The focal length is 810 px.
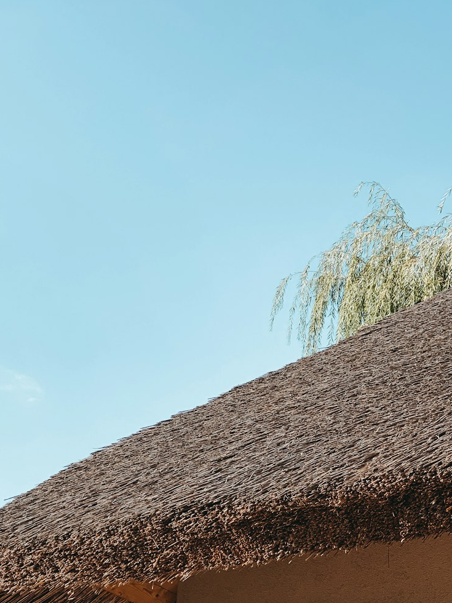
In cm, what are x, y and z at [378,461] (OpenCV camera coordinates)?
(39, 41, 210)

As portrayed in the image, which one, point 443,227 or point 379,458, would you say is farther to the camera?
point 443,227

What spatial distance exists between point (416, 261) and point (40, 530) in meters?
5.17

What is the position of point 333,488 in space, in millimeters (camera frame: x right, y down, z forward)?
(273, 478, 2076)

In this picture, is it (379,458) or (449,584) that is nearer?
(379,458)

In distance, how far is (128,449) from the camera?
11.9 ft

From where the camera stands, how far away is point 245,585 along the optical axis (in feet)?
10.1

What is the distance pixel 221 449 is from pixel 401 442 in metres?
0.89

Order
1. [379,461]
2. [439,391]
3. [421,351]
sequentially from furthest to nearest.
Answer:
[421,351]
[439,391]
[379,461]

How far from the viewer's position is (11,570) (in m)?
2.78

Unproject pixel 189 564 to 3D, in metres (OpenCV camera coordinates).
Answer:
(-0.11, 0.79, 2.42)

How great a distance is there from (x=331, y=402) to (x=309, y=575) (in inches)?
24.4

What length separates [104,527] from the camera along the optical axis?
253 centimetres

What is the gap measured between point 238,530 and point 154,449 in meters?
1.16

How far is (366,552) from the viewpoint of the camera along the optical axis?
9.23 ft

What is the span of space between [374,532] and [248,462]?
21.8 inches

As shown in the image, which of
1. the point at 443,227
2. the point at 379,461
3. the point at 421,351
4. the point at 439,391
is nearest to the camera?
the point at 379,461

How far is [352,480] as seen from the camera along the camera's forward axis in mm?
2058

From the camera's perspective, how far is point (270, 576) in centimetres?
301

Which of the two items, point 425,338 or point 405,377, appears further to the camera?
point 425,338

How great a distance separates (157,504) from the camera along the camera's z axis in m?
2.48

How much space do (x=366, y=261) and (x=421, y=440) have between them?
5.85 meters

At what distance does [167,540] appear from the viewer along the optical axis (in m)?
2.40
